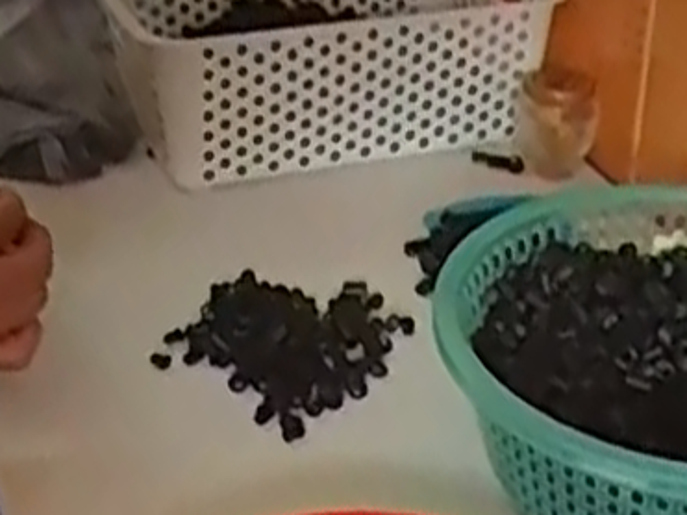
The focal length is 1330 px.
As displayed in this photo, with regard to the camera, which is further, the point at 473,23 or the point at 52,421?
the point at 473,23

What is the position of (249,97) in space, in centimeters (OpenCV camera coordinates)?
(-5.7, -9.8, 81.6)

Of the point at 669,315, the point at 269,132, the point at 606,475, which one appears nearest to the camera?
the point at 606,475

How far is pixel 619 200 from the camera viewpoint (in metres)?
0.687

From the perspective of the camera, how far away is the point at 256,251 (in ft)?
2.627

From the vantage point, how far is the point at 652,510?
0.531m

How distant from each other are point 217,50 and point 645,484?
0.380m

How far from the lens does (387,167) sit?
0.880 m

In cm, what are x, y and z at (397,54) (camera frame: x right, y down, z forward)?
(3.4, -12.9, 84.6)

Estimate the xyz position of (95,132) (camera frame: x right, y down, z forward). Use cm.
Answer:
(-16.2, -8.1, 87.5)

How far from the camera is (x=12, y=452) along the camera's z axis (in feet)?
2.137

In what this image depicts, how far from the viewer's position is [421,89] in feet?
2.868

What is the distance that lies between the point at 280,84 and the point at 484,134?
0.536 feet

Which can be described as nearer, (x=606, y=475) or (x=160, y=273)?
(x=606, y=475)

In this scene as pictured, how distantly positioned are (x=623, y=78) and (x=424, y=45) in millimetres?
159

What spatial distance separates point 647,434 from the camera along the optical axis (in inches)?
23.71

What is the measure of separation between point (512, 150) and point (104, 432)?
382 millimetres

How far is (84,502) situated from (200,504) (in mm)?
61

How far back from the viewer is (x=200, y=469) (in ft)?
2.138

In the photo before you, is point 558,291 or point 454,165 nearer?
point 558,291

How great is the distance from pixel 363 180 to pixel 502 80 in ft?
0.383

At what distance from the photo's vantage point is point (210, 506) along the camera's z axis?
0.631m

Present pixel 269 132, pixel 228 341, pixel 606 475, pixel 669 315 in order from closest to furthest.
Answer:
pixel 606 475, pixel 669 315, pixel 228 341, pixel 269 132
